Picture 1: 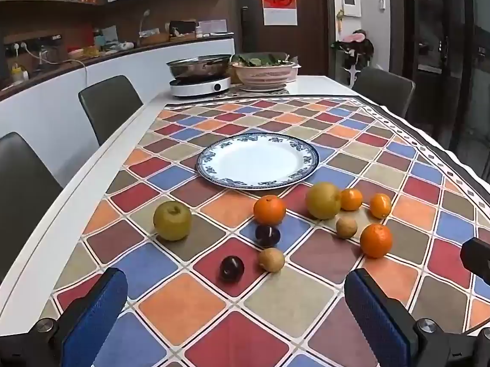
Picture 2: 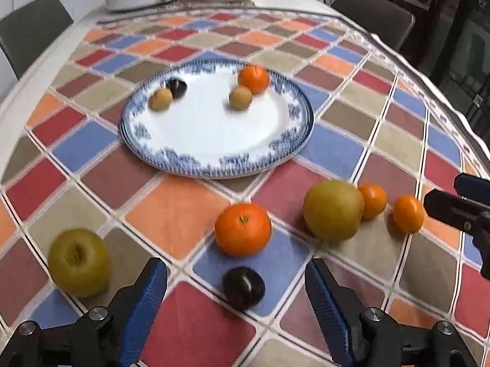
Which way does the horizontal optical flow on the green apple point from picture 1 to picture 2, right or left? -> left
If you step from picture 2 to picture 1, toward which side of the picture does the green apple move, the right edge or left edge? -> right edge
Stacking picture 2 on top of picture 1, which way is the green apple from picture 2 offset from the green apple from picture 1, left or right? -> left
